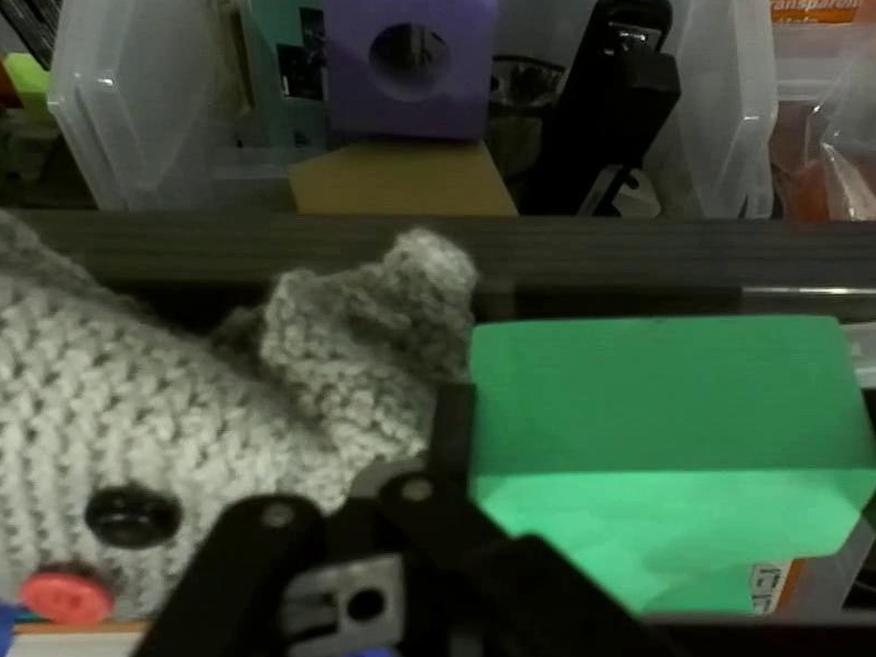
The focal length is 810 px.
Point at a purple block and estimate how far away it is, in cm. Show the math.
Location: (407, 81)
Endpoints: (326, 48), (491, 59)
Apparent size = √((491 − 326)² + (59 − 48)²) = 165 px
Physical size ≈ 7.4 cm
Depth = focal length × physical size / apparent size = 810 × 7.4 / 165 = 36.3 cm
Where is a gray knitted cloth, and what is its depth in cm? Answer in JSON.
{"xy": [10, 395], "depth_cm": 14.8}
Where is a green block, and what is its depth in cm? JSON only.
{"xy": [676, 452], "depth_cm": 13.9}
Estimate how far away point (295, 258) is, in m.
0.20
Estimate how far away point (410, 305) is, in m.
0.19
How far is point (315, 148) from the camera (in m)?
0.44
